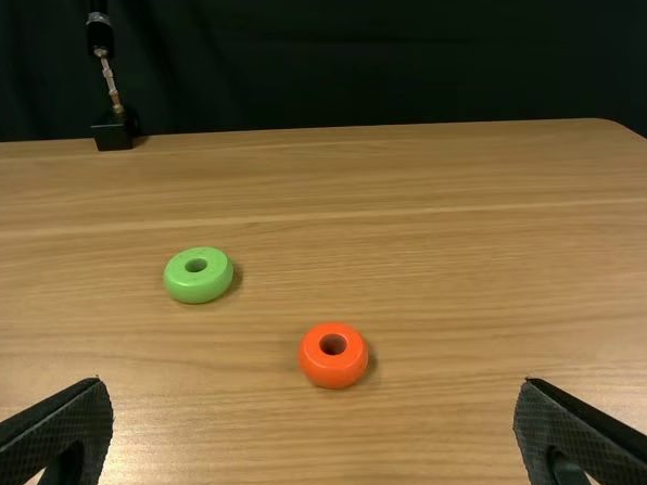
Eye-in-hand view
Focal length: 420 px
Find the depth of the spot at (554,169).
It's about 0.492 m away.

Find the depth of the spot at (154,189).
It's about 0.465 m away.

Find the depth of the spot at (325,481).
It's about 0.215 m away.

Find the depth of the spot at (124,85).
It's about 0.673 m away.

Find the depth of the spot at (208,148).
It's about 0.551 m away.

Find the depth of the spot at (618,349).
It's about 0.283 m away.

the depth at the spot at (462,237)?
0.387 m from the camera.

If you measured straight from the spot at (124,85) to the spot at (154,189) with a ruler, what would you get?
I get 0.316 m.

